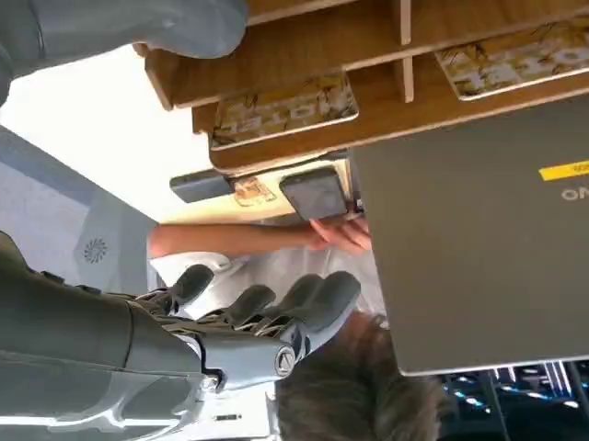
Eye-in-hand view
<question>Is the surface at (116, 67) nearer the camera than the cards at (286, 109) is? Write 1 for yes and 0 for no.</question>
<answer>0</answer>
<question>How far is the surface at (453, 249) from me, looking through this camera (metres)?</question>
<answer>about 0.296 metres</answer>
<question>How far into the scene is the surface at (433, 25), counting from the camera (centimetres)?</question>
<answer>about 15.4 centimetres</answer>
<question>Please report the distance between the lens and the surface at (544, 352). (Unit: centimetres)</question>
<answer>about 25.9 centimetres</answer>
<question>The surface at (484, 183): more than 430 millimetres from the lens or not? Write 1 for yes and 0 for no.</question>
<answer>0</answer>
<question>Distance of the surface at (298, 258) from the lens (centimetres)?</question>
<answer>about 66.4 centimetres</answer>
